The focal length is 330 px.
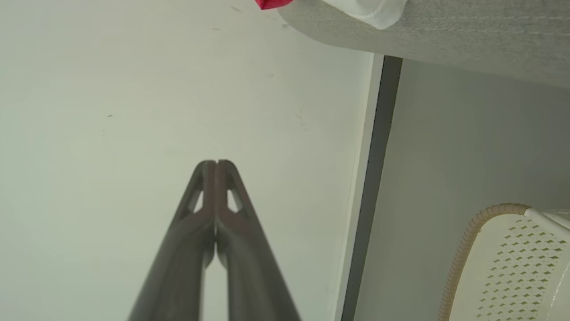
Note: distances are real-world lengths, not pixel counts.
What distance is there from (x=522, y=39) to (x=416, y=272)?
0.63 metres

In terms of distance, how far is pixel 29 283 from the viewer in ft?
2.17

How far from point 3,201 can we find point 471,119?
881 millimetres

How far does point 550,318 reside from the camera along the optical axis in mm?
474

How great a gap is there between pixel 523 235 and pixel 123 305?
822 mm

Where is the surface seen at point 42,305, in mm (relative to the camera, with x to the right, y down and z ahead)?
(-591, 359, 695)

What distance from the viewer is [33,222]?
1.994 feet

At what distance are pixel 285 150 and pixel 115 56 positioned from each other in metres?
0.39

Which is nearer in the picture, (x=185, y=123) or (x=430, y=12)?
(x=430, y=12)

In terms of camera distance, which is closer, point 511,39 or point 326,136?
point 511,39

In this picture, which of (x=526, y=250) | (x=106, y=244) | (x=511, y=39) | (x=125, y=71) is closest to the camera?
(x=511, y=39)

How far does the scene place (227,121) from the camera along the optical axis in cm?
64.5

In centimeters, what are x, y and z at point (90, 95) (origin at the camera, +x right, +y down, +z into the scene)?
(-35.7, -12.2, 54.7)

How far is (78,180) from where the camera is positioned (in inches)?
23.76

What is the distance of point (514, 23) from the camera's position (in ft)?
0.52

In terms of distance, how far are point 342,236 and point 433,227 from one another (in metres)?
0.25

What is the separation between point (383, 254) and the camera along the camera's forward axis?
80.4cm

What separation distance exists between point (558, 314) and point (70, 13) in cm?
84.4

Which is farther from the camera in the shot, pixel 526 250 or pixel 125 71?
pixel 125 71

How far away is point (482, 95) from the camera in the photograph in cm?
54.2

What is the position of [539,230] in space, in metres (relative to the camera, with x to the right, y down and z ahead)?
(0.294, 0.082, 0.415)

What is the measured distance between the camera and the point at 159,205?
68.0 centimetres

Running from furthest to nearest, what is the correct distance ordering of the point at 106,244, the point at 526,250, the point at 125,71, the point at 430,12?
the point at 106,244 → the point at 125,71 → the point at 526,250 → the point at 430,12
